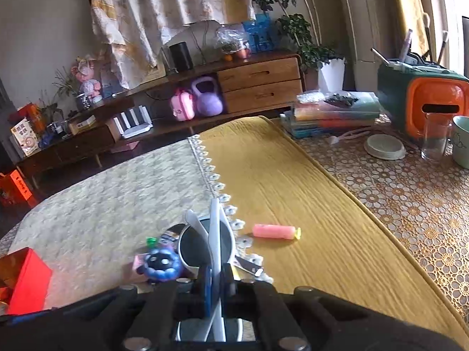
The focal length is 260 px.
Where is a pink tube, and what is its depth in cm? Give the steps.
Pixel: (275, 231)
Endpoints: (252, 230), (300, 233)
Size in the image = √((300 − 252)² + (233 − 230)²) = 48 px
Physical size ≈ 6.2 cm
Depth = focal length × physical size ÷ size in the image = 260 × 6.2 ÷ 48 = 33.6 cm
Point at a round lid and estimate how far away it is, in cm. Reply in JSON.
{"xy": [379, 145], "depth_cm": 40.6}
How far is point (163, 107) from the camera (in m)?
1.904
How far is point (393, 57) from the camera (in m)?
1.110
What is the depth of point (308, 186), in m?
0.388
